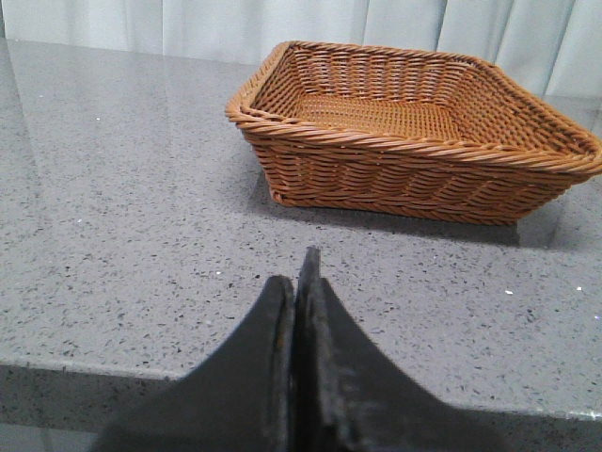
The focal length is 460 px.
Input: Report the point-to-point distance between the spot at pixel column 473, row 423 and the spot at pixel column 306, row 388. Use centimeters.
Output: 3.3 centimeters.
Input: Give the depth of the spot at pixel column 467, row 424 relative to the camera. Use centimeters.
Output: 6.1 centimeters.
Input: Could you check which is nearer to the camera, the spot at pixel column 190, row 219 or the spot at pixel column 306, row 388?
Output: The spot at pixel column 306, row 388.
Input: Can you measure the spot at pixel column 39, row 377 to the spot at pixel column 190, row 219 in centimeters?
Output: 12.8 centimeters.
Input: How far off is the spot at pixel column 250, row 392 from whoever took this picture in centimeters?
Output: 6.5 centimeters.
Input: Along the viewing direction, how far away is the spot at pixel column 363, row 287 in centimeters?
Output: 24.6 centimeters.
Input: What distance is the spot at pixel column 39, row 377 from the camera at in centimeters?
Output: 18.6 centimeters.
